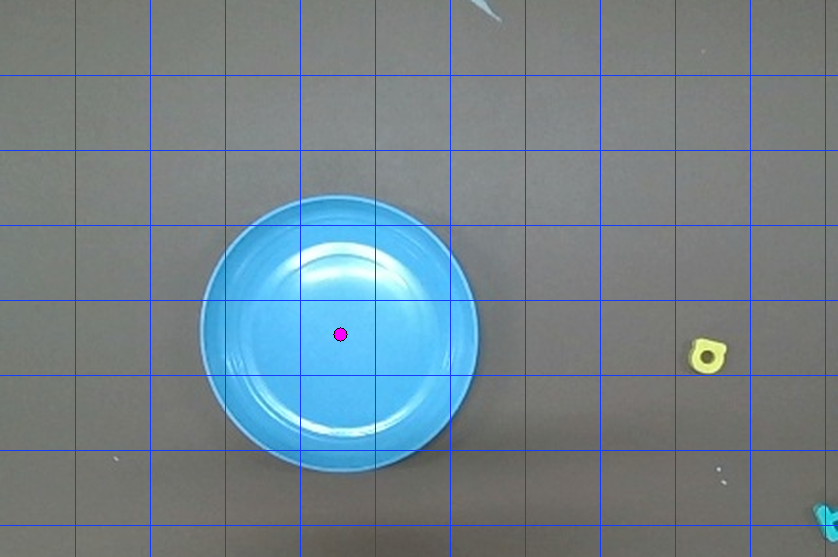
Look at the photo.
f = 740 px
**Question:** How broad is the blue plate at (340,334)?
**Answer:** 7.8 inches

